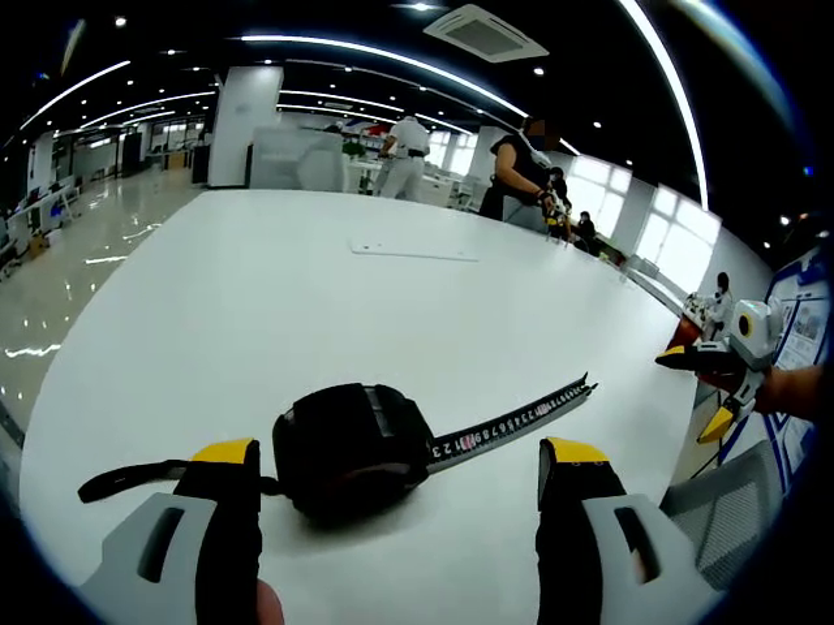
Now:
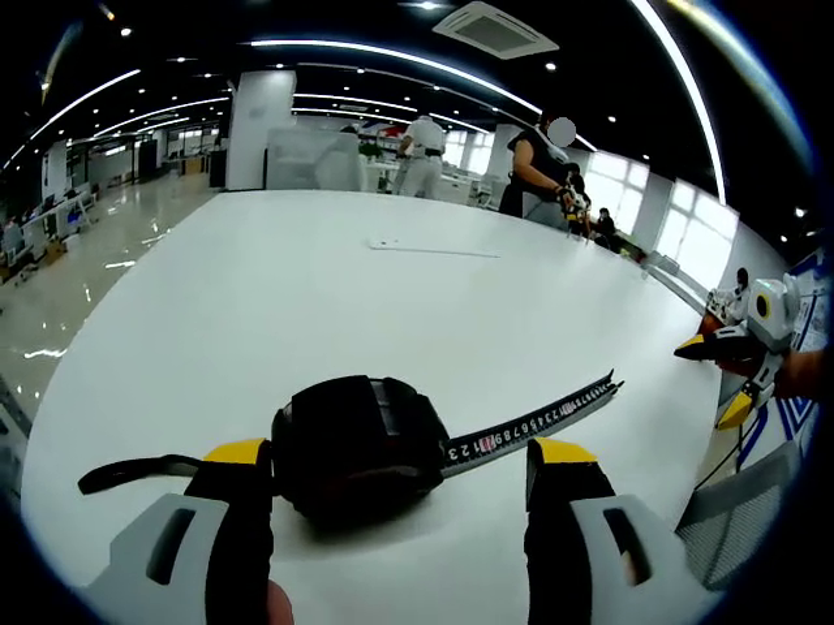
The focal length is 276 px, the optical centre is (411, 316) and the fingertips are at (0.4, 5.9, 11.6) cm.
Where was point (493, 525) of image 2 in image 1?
[476, 517]
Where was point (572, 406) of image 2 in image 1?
[547, 407]
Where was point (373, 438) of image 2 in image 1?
[368, 439]
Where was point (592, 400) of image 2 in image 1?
[566, 401]
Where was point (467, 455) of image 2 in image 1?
[449, 452]
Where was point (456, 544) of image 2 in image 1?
[442, 536]
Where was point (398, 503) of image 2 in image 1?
[386, 498]
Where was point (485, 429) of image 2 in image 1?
[465, 428]
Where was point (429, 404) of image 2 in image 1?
[416, 407]
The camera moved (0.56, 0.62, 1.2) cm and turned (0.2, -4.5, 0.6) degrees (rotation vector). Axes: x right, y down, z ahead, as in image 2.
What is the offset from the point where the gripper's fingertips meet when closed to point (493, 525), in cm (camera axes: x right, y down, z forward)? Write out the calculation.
Same point in image 1: (476, 517)
Lens distortion: too large to triangulate
Estimated depth ≈ 13.4 cm
Right of the camera ≈ 5.3 cm
Down from the camera ≈ 13.5 cm
From the fingertips = (right, down, depth) − fingertips = (5.3, 13.5, 13.4) − (0.4, 5.9, 11.6) = (4.9, 7.6, 1.8) cm
If I closed now, would that point be between the fingertips? no
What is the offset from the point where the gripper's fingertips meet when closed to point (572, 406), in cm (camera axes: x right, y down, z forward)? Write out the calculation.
Same point in image 1: (547, 407)
Lens distortion: too large to triangulate
Estimated depth ≈ 22.2 cm
Right of the camera ≈ 15.5 cm
Down from the camera ≈ 8.7 cm
From the fingertips = (right, down, depth) − fingertips = (15.5, 8.7, 22.2) − (0.4, 5.9, 11.6) = (15.1, 2.8, 10.6) cm
If I closed now, would that point be between the fingertips? no
